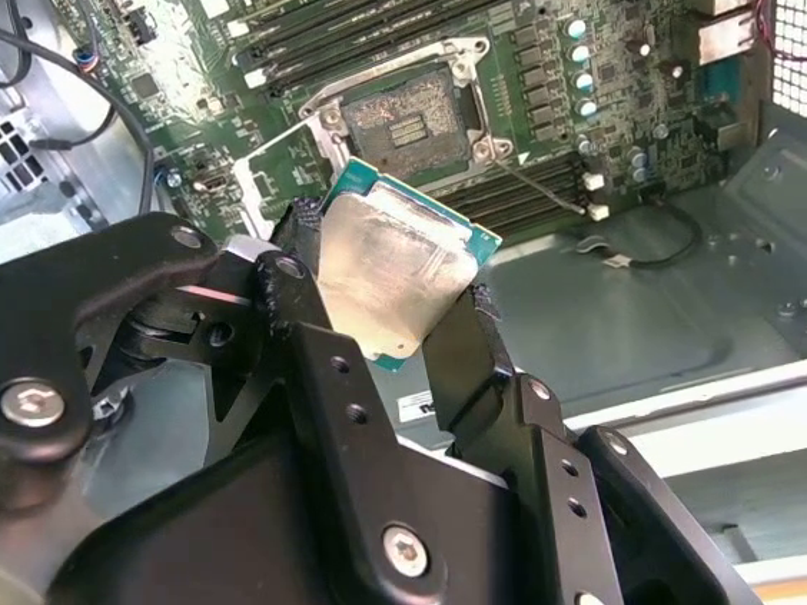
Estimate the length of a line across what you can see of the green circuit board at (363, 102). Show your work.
Real span ≈ 31.6 cm
Edges: (128, 102), (734, 102)
Span in pixels = 734 - 128 = 606 px
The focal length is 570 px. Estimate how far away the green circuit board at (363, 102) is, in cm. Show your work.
Depth = focal length · real span / span in pixels = 570 · 31.6 / 606 = 29.7 cm
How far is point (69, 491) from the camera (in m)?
0.064
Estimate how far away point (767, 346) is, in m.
0.226
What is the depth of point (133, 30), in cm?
28.1
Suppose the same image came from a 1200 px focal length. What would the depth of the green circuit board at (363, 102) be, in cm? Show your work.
Depth = focal length · real span / span in pixels = 1200 · 31.6 / 606 = 62.6 cm
